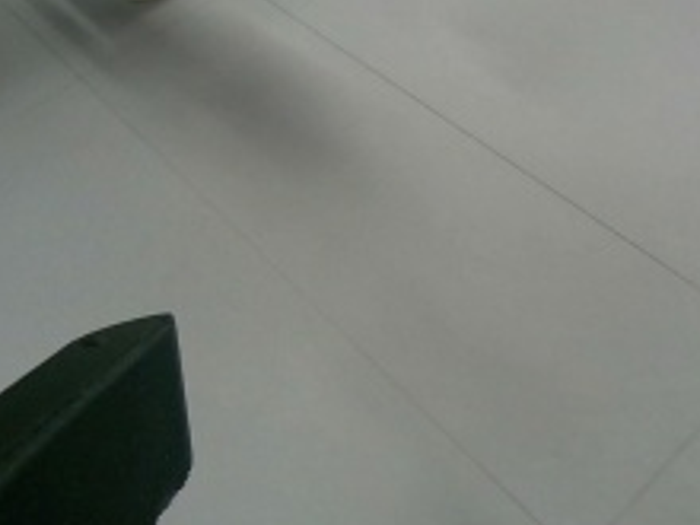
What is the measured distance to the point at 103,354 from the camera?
0.083 m

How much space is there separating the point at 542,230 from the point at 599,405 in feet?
0.227

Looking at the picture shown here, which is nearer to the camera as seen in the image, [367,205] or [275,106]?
[367,205]

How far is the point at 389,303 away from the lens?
238 millimetres

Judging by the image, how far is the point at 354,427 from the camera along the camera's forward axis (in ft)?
0.706

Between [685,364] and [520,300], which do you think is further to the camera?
[520,300]

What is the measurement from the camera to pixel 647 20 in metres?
0.291

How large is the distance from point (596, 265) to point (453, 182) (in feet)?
0.213

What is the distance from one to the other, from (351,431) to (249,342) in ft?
0.167

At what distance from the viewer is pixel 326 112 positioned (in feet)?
0.988

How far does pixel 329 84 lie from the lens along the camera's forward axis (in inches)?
12.25

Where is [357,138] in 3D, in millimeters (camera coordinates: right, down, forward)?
(5, -50, 288)

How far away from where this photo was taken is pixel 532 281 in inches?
9.04

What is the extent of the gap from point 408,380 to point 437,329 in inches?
0.80

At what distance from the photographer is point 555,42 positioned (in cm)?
29.5

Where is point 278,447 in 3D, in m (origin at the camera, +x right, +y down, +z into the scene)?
(-0.021, 0.058, 0.218)

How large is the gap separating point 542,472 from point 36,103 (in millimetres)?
283

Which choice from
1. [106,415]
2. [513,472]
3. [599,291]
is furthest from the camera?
[599,291]

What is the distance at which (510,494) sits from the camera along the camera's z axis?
0.191 metres

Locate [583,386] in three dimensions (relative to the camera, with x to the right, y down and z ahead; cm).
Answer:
(7.2, 3.8, 20.4)

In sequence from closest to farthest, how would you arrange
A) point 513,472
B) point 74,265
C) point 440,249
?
point 513,472
point 440,249
point 74,265

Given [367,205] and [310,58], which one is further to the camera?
[310,58]

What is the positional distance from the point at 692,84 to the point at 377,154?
130 mm
